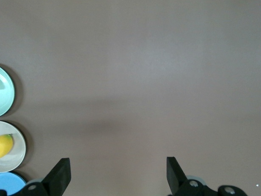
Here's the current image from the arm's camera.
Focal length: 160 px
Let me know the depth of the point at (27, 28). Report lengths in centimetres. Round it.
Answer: roughly 55 centimetres
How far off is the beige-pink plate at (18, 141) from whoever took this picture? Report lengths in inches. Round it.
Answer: roughly 23 inches
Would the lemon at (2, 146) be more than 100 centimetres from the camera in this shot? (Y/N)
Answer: N
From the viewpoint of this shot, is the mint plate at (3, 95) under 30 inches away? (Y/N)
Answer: Y
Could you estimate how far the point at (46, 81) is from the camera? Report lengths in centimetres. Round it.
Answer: roughly 58 centimetres
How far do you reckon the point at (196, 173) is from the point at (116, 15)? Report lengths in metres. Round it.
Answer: roughly 0.65 metres
